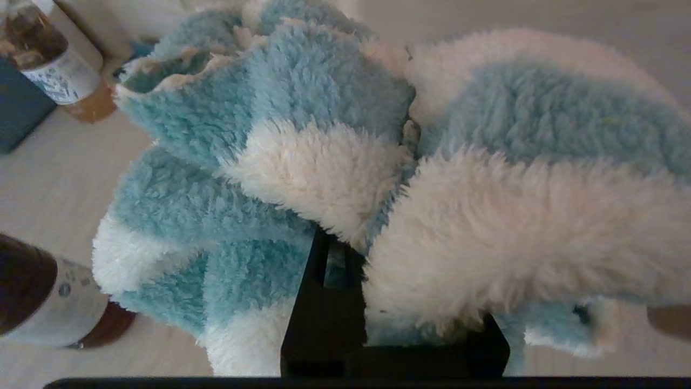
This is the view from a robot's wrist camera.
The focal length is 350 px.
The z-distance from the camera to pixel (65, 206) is 38.1 cm.
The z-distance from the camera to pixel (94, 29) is 51.7 cm.
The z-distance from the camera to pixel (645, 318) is 27.1 cm.
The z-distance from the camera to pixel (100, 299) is 30.0 cm.
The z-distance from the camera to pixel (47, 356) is 29.7 cm.
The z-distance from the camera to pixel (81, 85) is 44.1 cm.
